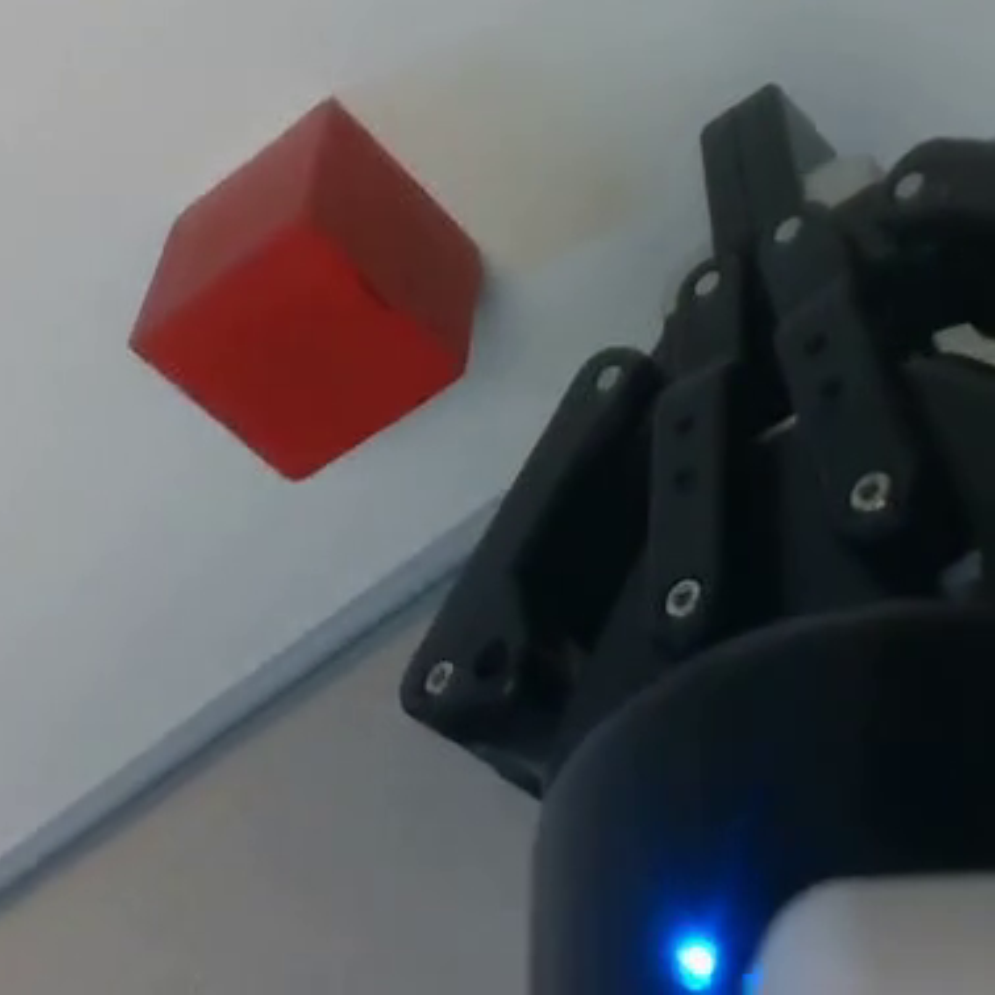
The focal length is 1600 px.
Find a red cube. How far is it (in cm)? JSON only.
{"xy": [304, 288], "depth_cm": 30.9}
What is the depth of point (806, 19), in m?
0.33
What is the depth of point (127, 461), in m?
0.40
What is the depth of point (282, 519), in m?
0.41
